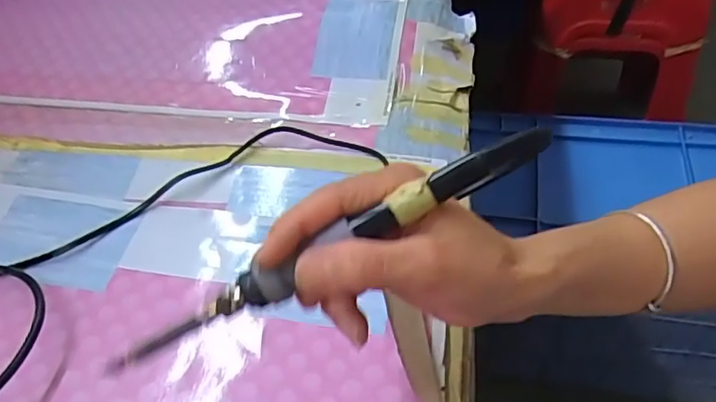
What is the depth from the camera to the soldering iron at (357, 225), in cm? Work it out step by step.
Edges: (106, 370), (552, 130)
True span across the line of sight: about 21.8 cm
Span in the image = sqrt((552 - 106)^2 + (370 - 130)^2) = 506 px
Focal length: about 580 px
Distance from the camera = focal length * true span / span in the image = 580 * 21.8 / 506 = 25.0 cm
